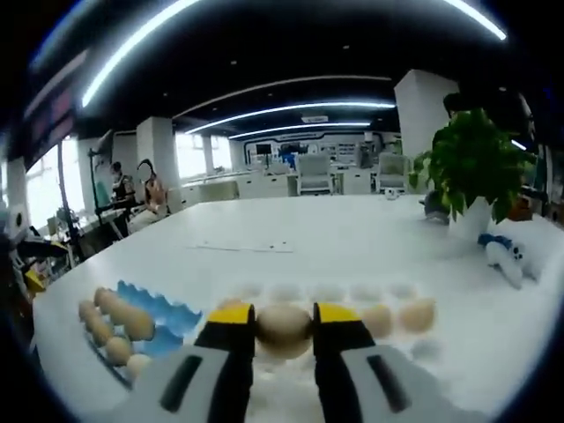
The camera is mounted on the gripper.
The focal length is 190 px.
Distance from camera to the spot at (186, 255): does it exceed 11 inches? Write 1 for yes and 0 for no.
1
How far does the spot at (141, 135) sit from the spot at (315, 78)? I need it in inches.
160.1
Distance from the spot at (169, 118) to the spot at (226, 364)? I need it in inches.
201.3
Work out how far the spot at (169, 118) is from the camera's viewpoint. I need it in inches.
136.7
